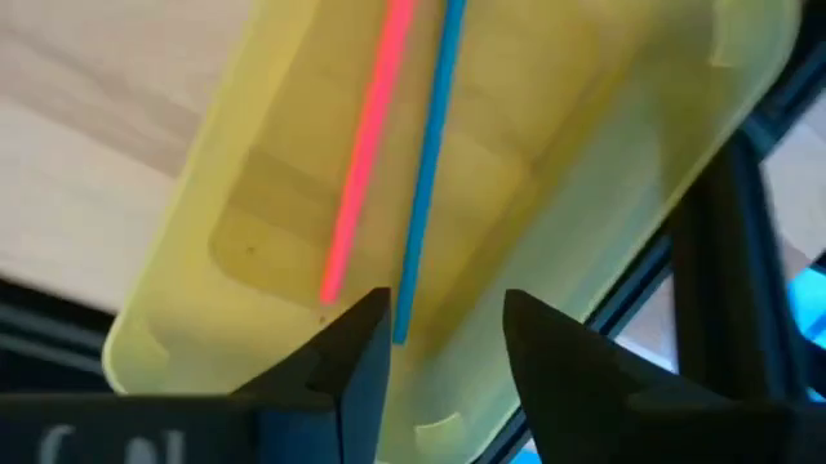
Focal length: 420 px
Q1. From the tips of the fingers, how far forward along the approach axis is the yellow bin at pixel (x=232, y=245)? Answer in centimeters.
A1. 6.6 centimeters

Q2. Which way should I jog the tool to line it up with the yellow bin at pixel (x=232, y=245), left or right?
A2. left

